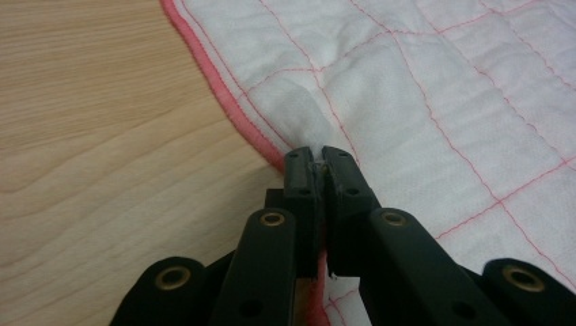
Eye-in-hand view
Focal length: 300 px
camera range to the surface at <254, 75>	5.5 inches.
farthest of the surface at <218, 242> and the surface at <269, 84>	The surface at <269, 84>.
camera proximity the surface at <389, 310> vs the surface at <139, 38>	The surface at <389, 310>.
